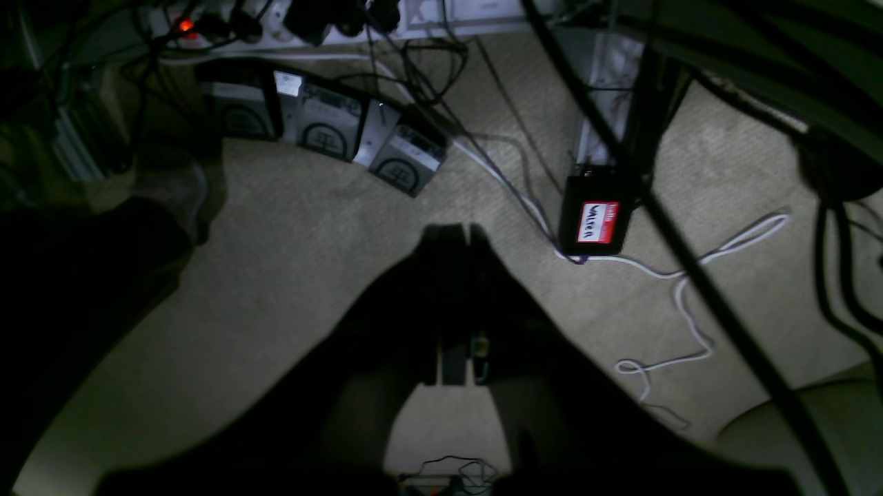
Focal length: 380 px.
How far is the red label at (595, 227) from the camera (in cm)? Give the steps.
Physical span ≈ 6.8 cm
Opposite edges: (593, 242), (601, 201)
Span in the image = √((601 - 593)² + (242 - 201)²) = 42 px
Distance from the camera = focal length × physical span / span in the image = 380 × 6.8 / 42 = 61.5 cm
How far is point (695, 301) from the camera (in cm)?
80.6
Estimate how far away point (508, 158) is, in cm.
61.8
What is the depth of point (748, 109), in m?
0.56
